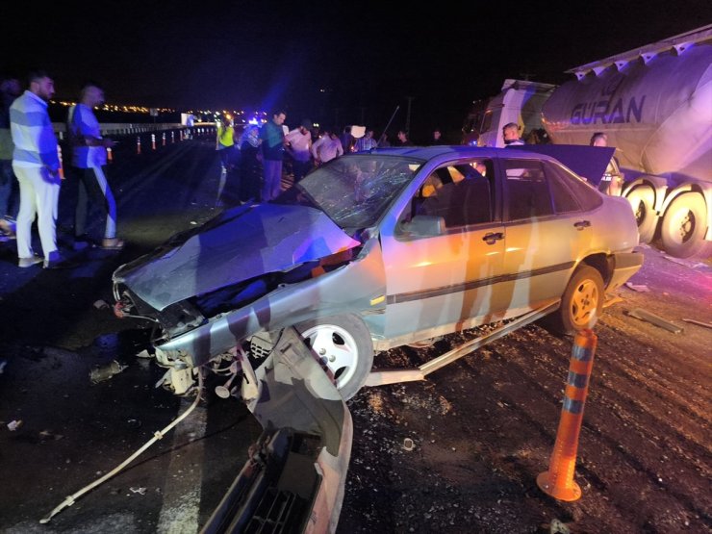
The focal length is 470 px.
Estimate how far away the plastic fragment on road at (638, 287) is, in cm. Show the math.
Edge pixels: (624, 285), (649, 289)
Physical size ≈ 34.7 cm
Size in pixels = √((649 - 624)² + (289 - 285)²) = 25 px
Depth = focal length × physical size / size in pixels = 470 × 34.7 / 25 = 652.4 cm
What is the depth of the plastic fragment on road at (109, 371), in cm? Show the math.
Edge pixels: (90, 381), (127, 364)
Physical size ≈ 28.1 cm
Size in pixels = √((127 - 90)² + (381 - 364)²) = 41 px
Depth = focal length × physical size / size in pixels = 470 × 28.1 / 41 = 322.1 cm
